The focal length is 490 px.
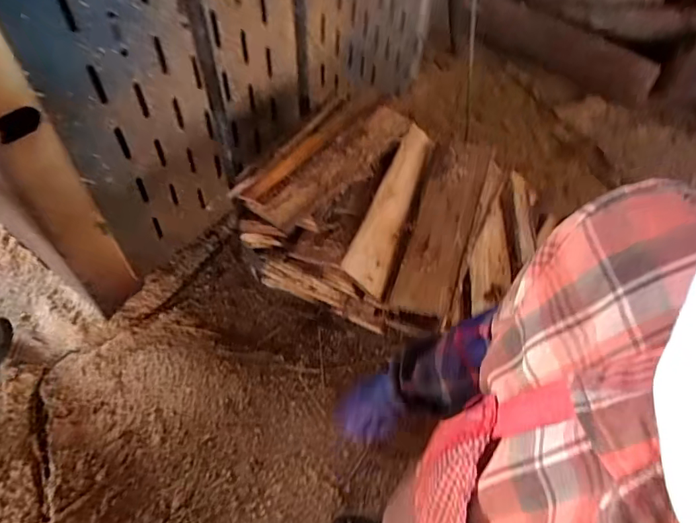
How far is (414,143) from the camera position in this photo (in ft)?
4.657

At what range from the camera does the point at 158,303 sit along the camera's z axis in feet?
5.459

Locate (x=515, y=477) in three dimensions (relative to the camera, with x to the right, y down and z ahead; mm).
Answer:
(85, 110, 246)

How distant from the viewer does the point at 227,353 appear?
157.9cm

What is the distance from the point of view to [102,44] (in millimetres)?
1063

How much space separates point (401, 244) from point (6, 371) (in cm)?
125.0

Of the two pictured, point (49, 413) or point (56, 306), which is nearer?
point (49, 413)

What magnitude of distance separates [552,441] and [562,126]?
100.61 inches

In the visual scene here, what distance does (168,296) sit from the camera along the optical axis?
5.523 feet

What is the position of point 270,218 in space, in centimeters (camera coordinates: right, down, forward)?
(-18.9, -10.6, 120.8)

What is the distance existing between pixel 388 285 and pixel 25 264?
4.334 ft

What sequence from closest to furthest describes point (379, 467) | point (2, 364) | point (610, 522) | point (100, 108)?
point (610, 522)
point (100, 108)
point (379, 467)
point (2, 364)

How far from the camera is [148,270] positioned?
1642mm

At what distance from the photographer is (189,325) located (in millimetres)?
1629

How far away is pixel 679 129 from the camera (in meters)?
2.358

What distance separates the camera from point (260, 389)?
4.948ft

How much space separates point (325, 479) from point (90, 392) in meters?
0.739

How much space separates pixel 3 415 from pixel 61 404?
0.152m

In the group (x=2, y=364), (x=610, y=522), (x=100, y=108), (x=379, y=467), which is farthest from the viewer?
(x=2, y=364)

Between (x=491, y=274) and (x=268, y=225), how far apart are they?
0.623 m

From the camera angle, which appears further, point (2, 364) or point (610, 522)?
point (2, 364)

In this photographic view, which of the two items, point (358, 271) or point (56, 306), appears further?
point (56, 306)

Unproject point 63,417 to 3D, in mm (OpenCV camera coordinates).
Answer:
(-808, 443, 1438)
